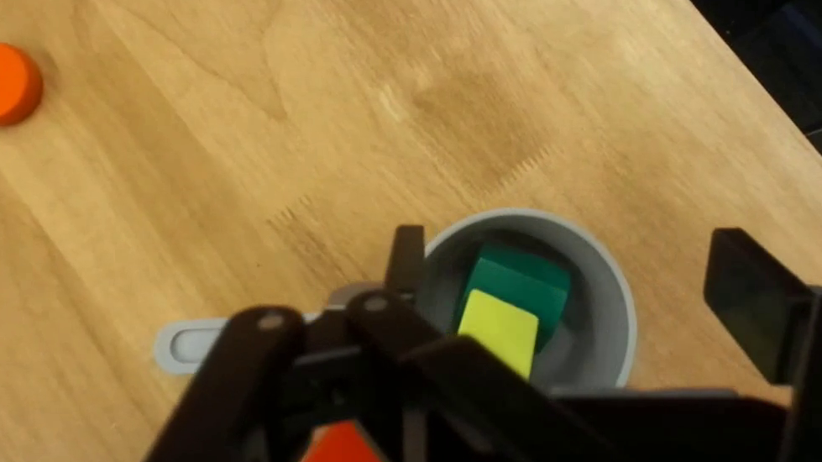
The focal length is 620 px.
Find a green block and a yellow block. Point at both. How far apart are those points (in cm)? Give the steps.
Green block: pixel (519, 285), depth ≈ 23.5 cm
Yellow block: pixel (501, 327), depth ≈ 22.4 cm
Gap across the image ≈ 1.5 cm
Depth gap = 23.5 - 22.4 = 1.1 cm
Distance = √(gap across the image² + depth gap²) = √(1.5² + 1.1²) = 1.9 cm
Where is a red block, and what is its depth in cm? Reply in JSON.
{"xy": [342, 455], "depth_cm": 23.5}
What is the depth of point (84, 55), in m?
0.282
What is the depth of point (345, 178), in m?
0.280
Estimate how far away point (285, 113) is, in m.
0.283
